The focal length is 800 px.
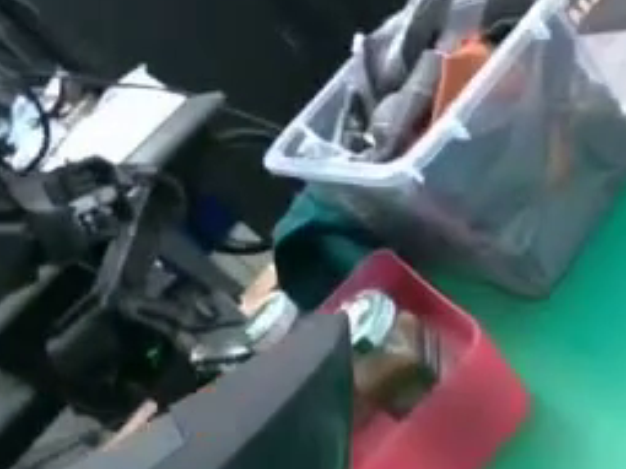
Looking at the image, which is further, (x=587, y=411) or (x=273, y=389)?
(x=587, y=411)

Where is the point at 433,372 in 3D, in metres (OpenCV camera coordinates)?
(0.073, 0.083, 0.479)

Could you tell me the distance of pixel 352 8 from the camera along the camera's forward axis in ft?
8.803

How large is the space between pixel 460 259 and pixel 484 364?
12.5 centimetres

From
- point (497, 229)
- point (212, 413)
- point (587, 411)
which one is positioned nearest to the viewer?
point (212, 413)

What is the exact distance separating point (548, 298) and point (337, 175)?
16.9 centimetres

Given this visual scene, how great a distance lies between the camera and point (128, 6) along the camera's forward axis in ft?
8.255

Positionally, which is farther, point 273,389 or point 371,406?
point 371,406

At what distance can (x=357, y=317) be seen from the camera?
0.468 metres

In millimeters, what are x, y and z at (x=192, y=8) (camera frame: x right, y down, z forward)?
(-360, -707, 2594)

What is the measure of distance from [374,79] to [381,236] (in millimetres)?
131

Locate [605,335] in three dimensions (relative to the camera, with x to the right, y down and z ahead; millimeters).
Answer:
(180, 63, 470)

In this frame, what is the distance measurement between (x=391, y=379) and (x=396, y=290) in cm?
13.9

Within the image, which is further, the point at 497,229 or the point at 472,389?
the point at 497,229

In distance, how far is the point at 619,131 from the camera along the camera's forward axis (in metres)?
0.556

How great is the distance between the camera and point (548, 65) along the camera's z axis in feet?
1.701

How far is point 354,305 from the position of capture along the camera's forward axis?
0.482m

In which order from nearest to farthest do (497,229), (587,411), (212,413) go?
(212,413) → (587,411) → (497,229)

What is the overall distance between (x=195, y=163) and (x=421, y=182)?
0.795 m

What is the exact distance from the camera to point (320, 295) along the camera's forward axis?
2.456 ft

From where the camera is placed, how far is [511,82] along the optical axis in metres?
0.506

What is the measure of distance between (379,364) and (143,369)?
35.4cm

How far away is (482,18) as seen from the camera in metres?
0.567
